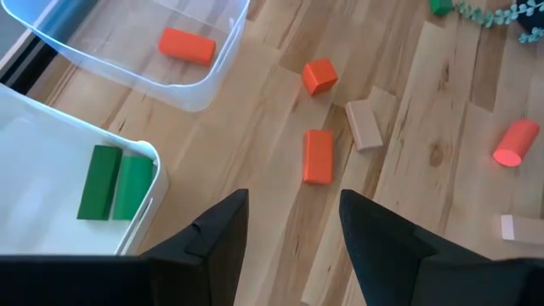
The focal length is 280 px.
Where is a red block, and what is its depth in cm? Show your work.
Location: (188, 45)
Opposite edges: (160, 39), (214, 54)
Size in pixels = sqrt((214 - 160)**2 + (54 - 39)**2) = 56 px
Actual size ~ 6.3 cm
Depth = focal length * actual size / size in pixels = 280 * 6.3 / 56 = 31.5 cm
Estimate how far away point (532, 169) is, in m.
0.366
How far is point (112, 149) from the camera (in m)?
0.279
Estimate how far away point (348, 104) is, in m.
0.340
